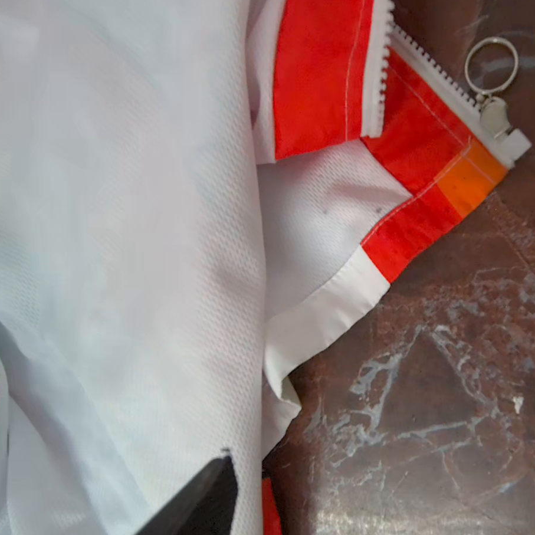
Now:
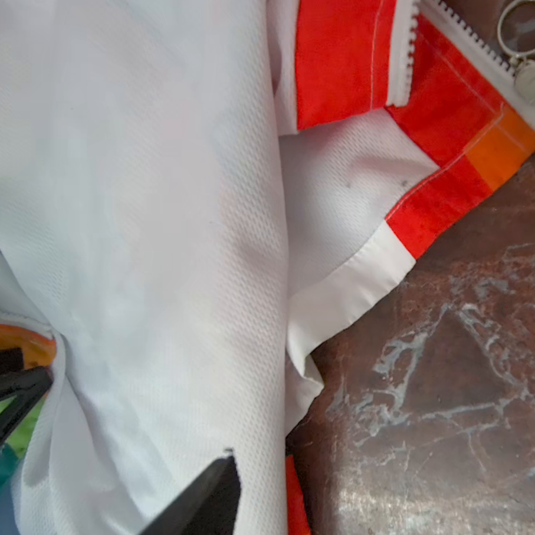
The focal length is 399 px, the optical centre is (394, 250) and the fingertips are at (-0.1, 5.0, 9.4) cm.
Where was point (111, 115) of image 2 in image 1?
[91, 143]
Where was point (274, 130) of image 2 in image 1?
[252, 160]
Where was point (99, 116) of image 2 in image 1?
[79, 144]
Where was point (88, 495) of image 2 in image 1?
[52, 528]
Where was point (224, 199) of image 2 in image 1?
[202, 227]
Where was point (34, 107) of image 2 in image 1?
[12, 133]
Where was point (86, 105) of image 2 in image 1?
[66, 133]
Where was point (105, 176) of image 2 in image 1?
[83, 202]
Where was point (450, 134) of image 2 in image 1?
[421, 165]
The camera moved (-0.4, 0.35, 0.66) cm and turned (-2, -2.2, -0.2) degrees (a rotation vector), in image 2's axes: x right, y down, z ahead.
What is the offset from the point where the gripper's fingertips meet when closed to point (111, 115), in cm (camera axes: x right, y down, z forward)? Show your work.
In image 1: (91, 143)
Lens distortion: small, but non-square pixels can throw off triangulation
Depth by eye ≈ 15.7 cm
Right of the camera ≈ -11.1 cm
Down from the camera ≈ -5.0 cm
Offset = (right, down, depth) − fingertips = (-11.1, -5.0, 15.7) − (-0.1, 5.0, 9.4) = (-11.0, -10.0, 6.3) cm
Between the fingers? no
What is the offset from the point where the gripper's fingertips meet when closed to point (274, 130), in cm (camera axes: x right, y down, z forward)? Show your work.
In image 1: (252, 160)
Lens distortion: small, but non-square pixels can throw off triangulation
Depth by eye ≈ 14.4 cm
Right of the camera ≈ -4.3 cm
Down from the camera ≈ -4.0 cm
Offset = (right, down, depth) − fingertips = (-4.3, -4.0, 14.4) − (-0.1, 5.0, 9.4) = (-4.2, -9.0, 5.0) cm
Between the fingers? no
